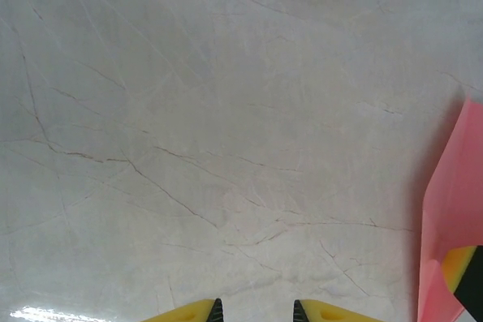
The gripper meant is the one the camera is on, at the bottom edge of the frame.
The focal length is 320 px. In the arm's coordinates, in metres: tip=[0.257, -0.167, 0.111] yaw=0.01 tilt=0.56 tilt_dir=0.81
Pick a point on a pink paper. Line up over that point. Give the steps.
Pink paper: at (472, 199)
Where the gripper would land: (190, 248)
Error right in the image ≈ 0.224 m
Error up in the image ≈ 0.021 m
Image right, in the arm's axes = (cos(yaw), sin(yaw)) = (cos(0.01), sin(0.01)) = (1.000, 0.010)
Image up, in the arm's axes = (-sin(yaw), cos(yaw)) = (-0.010, 1.000)
Move = error right × image right + error up × image up = 0.224 × (1.000, 0.010) + 0.021 × (-0.010, 1.000) = (0.224, 0.023) m
Target = tip + move = (0.257, -0.167) + (0.224, 0.023) = (0.481, -0.144) m
Distance to move = √(0.224² + 0.023²) = 0.225 m
Lined up before the move (within 0.02 m)? 0.225 ≥ 0.02, so no
